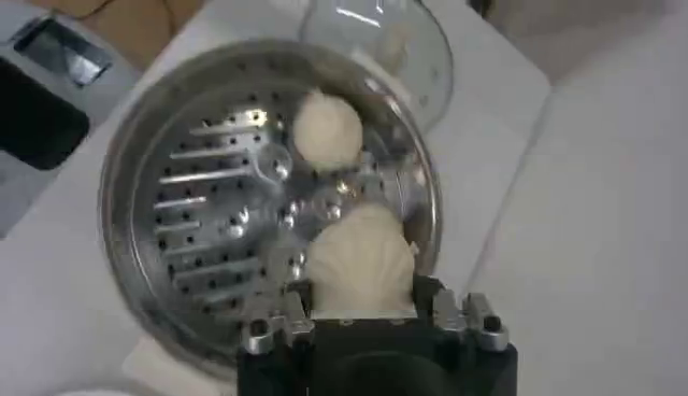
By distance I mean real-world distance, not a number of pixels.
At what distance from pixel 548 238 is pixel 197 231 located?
46.9 cm

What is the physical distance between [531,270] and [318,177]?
0.34 metres

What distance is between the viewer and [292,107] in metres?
0.39

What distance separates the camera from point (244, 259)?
35.0 centimetres

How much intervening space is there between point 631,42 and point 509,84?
7.55 inches

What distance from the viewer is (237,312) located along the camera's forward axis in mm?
342

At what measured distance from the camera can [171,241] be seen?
331 millimetres

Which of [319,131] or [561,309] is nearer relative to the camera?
[319,131]

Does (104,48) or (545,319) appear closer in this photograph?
(545,319)

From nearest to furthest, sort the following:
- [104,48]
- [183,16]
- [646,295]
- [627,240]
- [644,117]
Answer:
1. [646,295]
2. [627,240]
3. [644,117]
4. [104,48]
5. [183,16]

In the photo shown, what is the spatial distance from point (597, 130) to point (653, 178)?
15.0cm

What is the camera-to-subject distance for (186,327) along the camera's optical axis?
321 millimetres

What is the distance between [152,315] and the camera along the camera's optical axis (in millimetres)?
273

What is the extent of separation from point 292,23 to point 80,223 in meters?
0.42

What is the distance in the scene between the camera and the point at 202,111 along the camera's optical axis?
0.35 m

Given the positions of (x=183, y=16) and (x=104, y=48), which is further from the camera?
(x=183, y=16)

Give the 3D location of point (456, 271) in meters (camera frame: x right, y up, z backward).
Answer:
(0.186, -0.116, -0.592)

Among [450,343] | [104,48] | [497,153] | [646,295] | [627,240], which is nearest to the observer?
[450,343]

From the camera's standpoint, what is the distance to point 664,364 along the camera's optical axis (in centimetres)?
30.8

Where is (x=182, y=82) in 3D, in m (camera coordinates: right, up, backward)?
(-0.138, 0.101, -0.293)

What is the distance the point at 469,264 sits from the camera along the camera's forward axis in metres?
0.60

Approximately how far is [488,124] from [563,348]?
406 mm

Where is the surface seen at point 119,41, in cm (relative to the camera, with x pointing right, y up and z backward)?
(-79.1, 56.2, -120.8)
